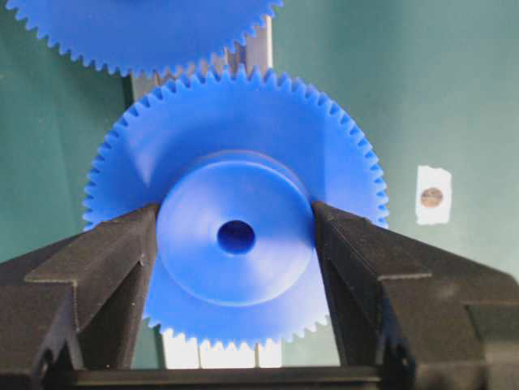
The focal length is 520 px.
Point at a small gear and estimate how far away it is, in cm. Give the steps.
Location: (235, 236)
Edges: (163, 87), (318, 321)
Size in pixels = sqrt((318 - 163)^2 + (321 - 87)^2) = 281 px
Physical size ≈ 9.2 cm
Distance from the camera = focal length * physical size / size in pixels = 520 * 9.2 / 281 = 17.0 cm
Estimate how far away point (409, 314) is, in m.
0.09
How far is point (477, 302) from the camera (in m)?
0.09
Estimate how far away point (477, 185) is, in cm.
26.6
